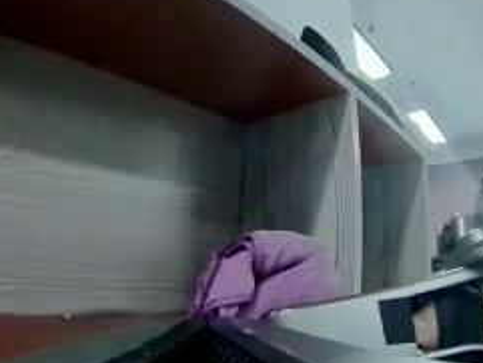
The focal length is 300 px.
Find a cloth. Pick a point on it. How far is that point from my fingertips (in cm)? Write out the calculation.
Where the fingertips would meet: at (227, 301), depth ≈ 11.0 cm
Cloth: at (267, 273), depth ≈ 16.1 cm
Forward = object depth - fingertip depth = 16.1 - 11.0 = 5.1 cm
Right of the fingertips ≈ 2.6 cm
Down from the fingertips ≈ 0.9 cm
Straight-line distance = sqrt(forward^2 + right^2 + down^2) = sqrt(5.1^2 + 2.6^2 + 0.9^2) = 5.8 cm
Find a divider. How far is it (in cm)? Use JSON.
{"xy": [301, 183], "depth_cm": 27.8}
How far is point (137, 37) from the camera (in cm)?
20.7
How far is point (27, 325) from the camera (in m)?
0.167
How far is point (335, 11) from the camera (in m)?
0.602
